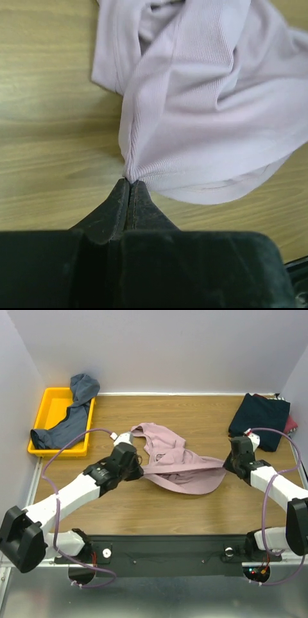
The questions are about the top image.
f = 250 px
Could you check which is nearer to the camera, the spot at pixel <252, 45> or the spot at pixel <63, 217>? Tell me briefly.
Closer: the spot at pixel <63, 217>
Which is closest to the camera between the ribbed cloth located at <204, 115> and the spot at pixel <296, 174>? Tell me briefly.
That's the ribbed cloth located at <204, 115>.
Could you figure out which of the spot at pixel <241, 187> and the spot at pixel <74, 186> is farther away? Tell me briefly.
My answer is the spot at pixel <241, 187>.
How far is the spot at pixel <116, 114> from where the picture was taken, in mm? No need to be exact. Tell me briefly.
About 250 mm.
Quick one: depth of the spot at pixel <98, 85>, in mm? No need to be exact. Tell me briefly.
About 239 mm.
